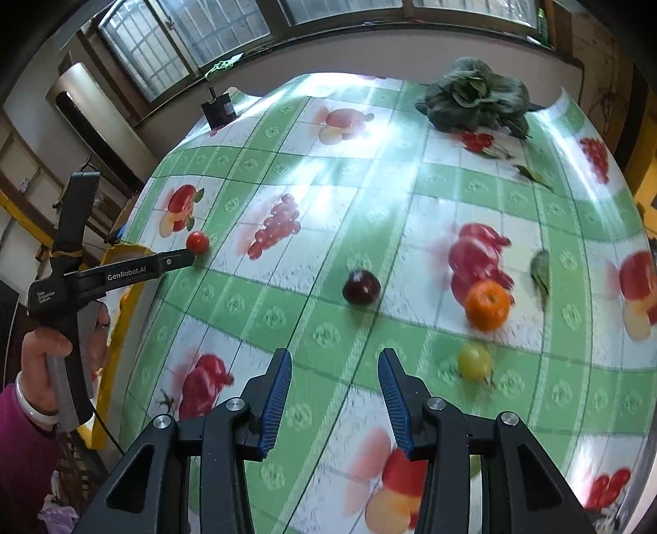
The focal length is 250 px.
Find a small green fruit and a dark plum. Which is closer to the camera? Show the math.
Small green fruit: at (474, 362), depth ≈ 14.5 cm
Dark plum: at (361, 287), depth ≈ 18.8 cm
Compare the depths: 14.5 < 18.8
Closer to the camera: small green fruit
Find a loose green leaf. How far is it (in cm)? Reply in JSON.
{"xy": [541, 270], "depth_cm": 16.5}
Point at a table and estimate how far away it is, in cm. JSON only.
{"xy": [328, 197], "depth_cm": 26.9}
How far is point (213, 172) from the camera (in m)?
0.326
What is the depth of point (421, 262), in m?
0.206
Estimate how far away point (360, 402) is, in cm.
17.2
